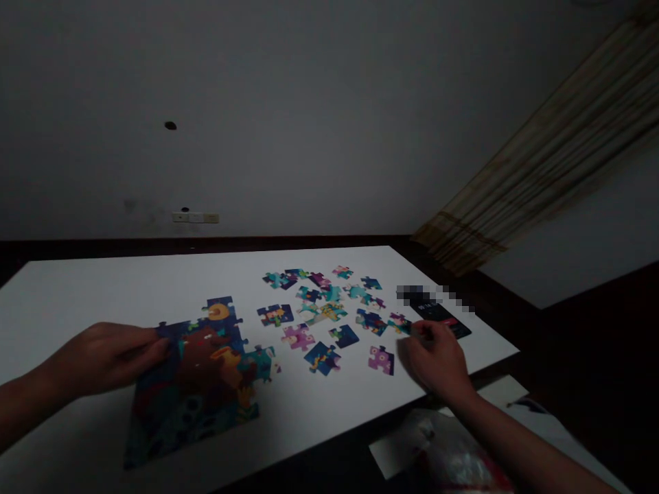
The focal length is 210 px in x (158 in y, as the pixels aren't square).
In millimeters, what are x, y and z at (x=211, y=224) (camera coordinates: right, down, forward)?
(-764, -189, 1278)

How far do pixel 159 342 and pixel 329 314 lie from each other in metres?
0.28

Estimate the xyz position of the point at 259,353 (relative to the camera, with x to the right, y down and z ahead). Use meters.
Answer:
(-0.111, 0.221, 0.324)

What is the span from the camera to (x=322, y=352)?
35.9cm

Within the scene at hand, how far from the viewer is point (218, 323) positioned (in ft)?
1.14

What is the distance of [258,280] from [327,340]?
209 mm

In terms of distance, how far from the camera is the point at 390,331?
0.44 meters

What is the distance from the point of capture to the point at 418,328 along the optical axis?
43.0 centimetres

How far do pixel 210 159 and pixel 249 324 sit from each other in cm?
136.2

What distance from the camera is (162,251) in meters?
1.15

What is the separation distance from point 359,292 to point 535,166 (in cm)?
183.8

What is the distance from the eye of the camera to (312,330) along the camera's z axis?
0.39 meters

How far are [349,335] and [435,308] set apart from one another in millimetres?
251

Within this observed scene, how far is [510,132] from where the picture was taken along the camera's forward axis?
162.6 cm

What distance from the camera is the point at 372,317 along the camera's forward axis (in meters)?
0.46

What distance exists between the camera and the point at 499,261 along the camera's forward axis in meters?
1.83

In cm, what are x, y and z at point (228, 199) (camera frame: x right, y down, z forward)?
(-67.3, -41.5, 132.6)

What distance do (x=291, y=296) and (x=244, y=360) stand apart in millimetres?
171

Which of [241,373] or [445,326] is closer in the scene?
[241,373]
